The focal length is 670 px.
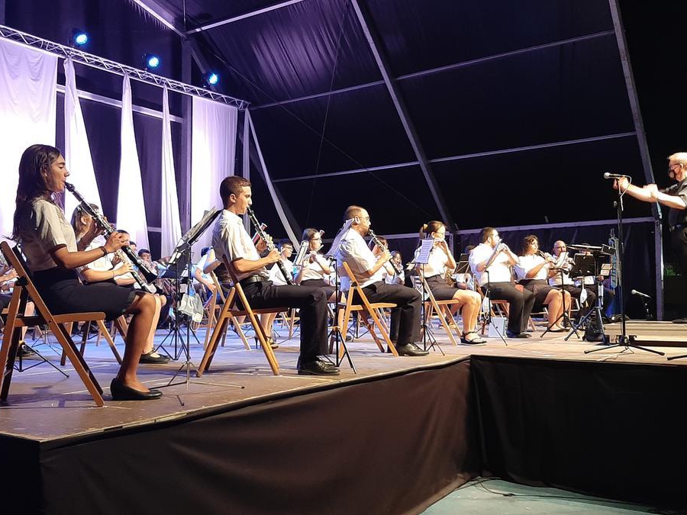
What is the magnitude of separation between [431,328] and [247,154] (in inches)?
262

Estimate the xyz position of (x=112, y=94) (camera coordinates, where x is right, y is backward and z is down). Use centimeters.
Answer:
(-468, -1334, -331)

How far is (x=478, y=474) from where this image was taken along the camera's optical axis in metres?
4.63

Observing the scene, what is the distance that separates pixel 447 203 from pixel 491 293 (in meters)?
6.63

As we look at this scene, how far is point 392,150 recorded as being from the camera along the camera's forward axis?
45.9 feet

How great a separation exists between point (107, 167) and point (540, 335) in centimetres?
893

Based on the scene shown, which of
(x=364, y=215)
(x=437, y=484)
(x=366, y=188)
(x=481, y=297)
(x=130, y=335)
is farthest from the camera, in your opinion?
(x=366, y=188)

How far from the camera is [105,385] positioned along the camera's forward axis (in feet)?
12.7

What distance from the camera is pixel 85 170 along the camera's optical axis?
11.1 m

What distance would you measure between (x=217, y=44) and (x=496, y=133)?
6267 millimetres

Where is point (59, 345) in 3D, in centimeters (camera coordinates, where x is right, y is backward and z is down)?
(-329, -760, 102)

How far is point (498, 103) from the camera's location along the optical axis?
12.5m

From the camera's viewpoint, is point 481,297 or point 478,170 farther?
point 478,170

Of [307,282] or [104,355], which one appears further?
[307,282]

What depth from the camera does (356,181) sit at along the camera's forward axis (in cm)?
1483

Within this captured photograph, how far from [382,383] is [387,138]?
10507 mm

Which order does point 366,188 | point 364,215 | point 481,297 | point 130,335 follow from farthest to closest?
point 366,188, point 481,297, point 364,215, point 130,335

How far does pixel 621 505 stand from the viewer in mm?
4056

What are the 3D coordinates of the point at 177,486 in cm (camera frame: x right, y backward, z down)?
(-64, -254, 88)

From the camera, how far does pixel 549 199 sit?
44.8 feet

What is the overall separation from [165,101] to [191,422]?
1133cm

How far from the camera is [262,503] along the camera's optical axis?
288cm

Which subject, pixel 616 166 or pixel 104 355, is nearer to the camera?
pixel 104 355
